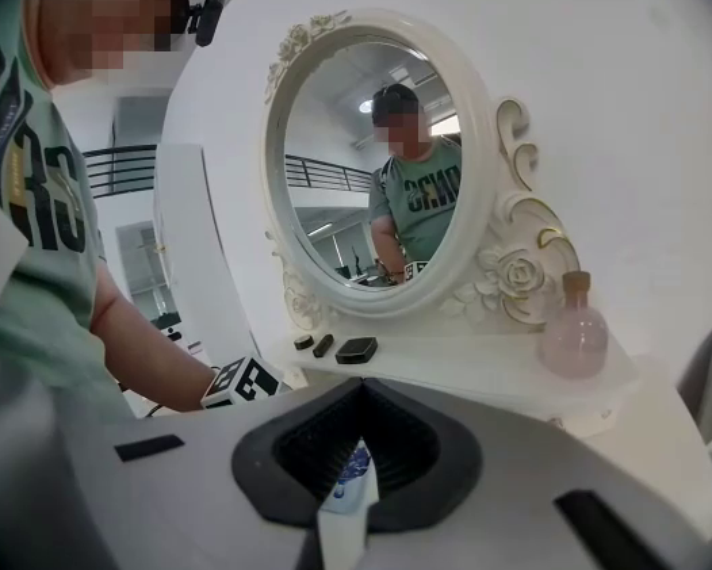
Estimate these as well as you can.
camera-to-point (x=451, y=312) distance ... 12.7in
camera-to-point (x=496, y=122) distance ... 7.4in
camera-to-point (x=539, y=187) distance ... 7.5in
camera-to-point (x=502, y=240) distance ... 9.5in
